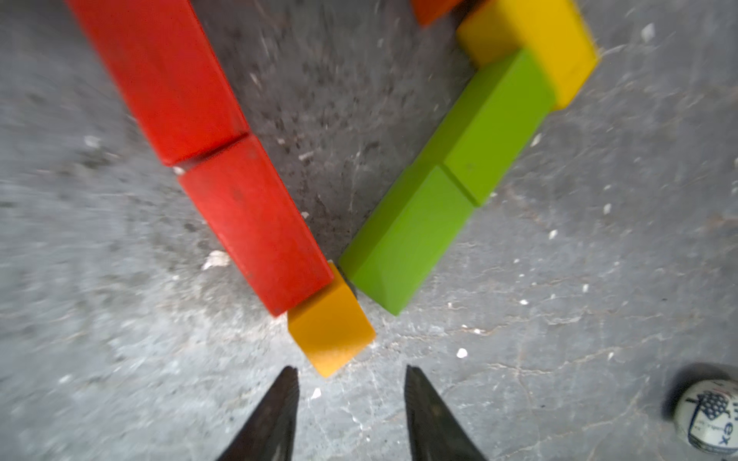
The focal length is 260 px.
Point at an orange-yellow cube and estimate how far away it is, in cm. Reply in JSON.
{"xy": [331, 323], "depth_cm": 10.7}
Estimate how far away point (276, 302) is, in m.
0.101
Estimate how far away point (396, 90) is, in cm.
12.7
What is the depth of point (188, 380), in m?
0.127
